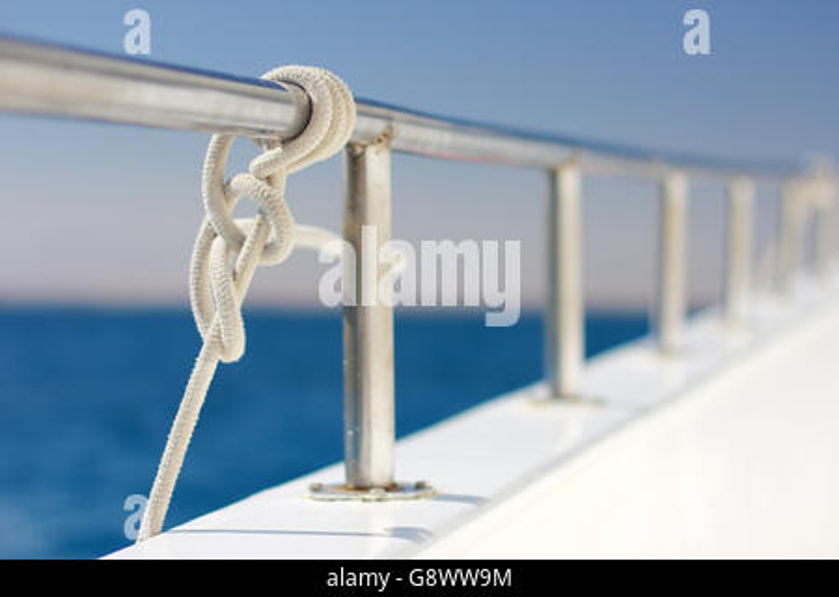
what depth is the spot at pixel [500, 495] at
Measure in cm. No need to be exact. The z-distance from the camera to the spot at pixel [500, 495] is 101 cm.
Between the spot at pixel [118, 83] and the rope knot seen at [247, 247], which is nearer the lens? Of the rope knot seen at [247, 247] and the spot at pixel [118, 83], the lower depth value goes to the spot at pixel [118, 83].
How far does the glossy metal tube seen at [370, 323] lie from the point of view of this shot? Measure in cm. No need to be exact. Relative to the camera, the glossy metal tube seen at [370, 323] sits at a depth of 96 cm.
camera to the spot at pixel [306, 84] distance pls
Measure in cm. No need to be exact. The camera is separated from the spot at pixel [306, 84] by 89 cm.
Would you say the spot at pixel [677, 474] sits under 59 cm away from the camera? (yes/no) no
For the log: distance between the rope knot seen at [247, 247] and the glossy metal tube seen at [370, 323]? Measure in cm. No need to be exact. The Euclidean distance from the rope knot seen at [247, 247] to the glossy metal tube seen at [370, 323] measures 11 cm.
